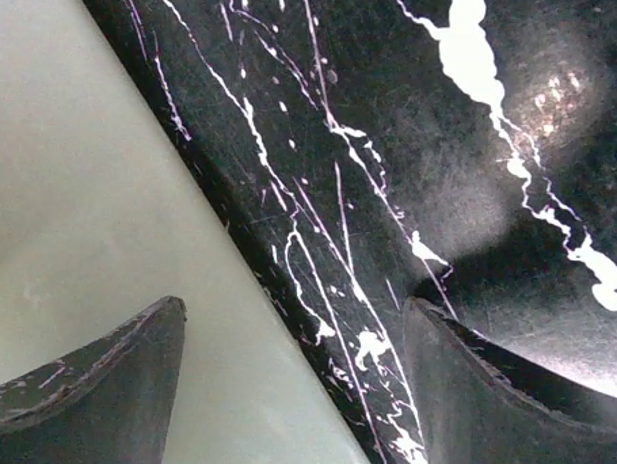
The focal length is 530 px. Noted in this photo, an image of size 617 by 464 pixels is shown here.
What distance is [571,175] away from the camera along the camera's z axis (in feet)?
0.346

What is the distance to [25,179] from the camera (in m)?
0.138

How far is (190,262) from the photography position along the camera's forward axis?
0.167 m

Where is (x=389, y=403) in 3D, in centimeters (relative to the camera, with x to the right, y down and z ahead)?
(2.8, 5.9, 18.2)

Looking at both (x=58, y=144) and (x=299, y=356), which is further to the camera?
(x=299, y=356)

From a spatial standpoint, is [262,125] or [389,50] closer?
[389,50]

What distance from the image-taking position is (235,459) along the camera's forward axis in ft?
0.558

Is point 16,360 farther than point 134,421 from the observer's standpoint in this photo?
Yes

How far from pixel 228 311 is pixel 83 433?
9.3 centimetres

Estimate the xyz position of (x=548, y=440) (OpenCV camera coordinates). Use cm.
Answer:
(2.9, 2.5, 6.4)

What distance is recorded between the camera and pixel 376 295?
0.158 metres

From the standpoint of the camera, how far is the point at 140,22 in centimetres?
16.1

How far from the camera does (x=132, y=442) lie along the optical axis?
104 millimetres

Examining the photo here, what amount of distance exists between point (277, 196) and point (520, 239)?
7.3 centimetres

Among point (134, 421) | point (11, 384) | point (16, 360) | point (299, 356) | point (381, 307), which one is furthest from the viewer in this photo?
point (299, 356)

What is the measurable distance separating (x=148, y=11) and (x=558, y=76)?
115mm

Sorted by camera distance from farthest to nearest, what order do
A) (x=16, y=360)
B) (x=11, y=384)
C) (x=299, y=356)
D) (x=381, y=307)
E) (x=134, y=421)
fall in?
(x=299, y=356) → (x=381, y=307) → (x=16, y=360) → (x=134, y=421) → (x=11, y=384)

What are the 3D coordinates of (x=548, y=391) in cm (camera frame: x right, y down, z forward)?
(3.7, 2.5, 8.2)

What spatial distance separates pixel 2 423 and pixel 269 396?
121 millimetres

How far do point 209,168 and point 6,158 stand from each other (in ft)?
0.200

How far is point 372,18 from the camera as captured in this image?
0.114 meters

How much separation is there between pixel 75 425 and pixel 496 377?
0.068 m

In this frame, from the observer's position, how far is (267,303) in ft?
0.609
